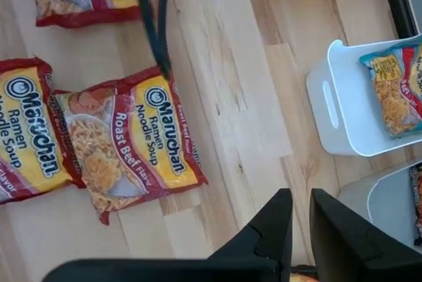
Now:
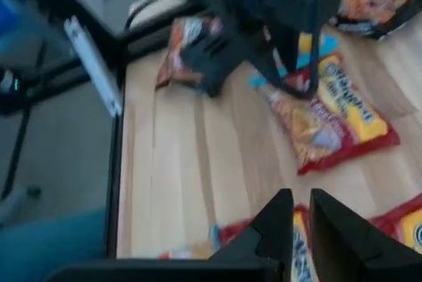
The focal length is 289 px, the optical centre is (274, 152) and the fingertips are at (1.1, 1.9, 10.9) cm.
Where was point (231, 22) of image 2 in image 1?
out of view
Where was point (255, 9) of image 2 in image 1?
out of view
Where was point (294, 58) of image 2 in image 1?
out of view
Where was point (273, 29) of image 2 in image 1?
out of view
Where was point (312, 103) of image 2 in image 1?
out of view
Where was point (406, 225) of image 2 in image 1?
[141, 87]
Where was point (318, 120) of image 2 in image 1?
out of view
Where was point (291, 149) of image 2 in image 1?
out of view
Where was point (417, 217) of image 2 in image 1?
[151, 81]
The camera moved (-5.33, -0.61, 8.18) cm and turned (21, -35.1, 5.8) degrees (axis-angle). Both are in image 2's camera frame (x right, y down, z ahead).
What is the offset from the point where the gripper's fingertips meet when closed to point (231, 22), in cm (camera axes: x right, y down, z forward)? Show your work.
Match in image 1: out of view, so can't triangulate
Estimated depth: about 24.6 cm
Right of the camera = (x - centre x) * depth / focal length = (231 - 274) * 24.6 / 289 = -3.7 cm
Down from the camera = (y - centre y) * depth / focal length = (22 - 152) * 24.6 / 289 = -11.1 cm
From the fingertips = (right, down, depth) - fingertips = (-3.7, -11.1, 24.6) - (1.1, 1.9, 10.9) = (-4.8, -13.0, 13.7) cm
Between the fingers? no
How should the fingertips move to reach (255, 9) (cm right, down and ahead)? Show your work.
Match in image 1: out of view, so can't triangulate
Estimated depth: about 25.0 cm
Right of the camera = (x - centre x) * depth / focal length = (255 - 274) * 25.0 / 289 = -1.6 cm
Down from the camera = (y - centre y) * depth / focal length = (9 - 152) * 25.0 / 289 = -12.4 cm
From the fingertips = (right, down, depth) - fingertips = (-1.6, -12.4, 25.0) - (1.1, 1.9, 10.9) = (-2.7, -14.3, 14.1) cm
Between the fingers? no
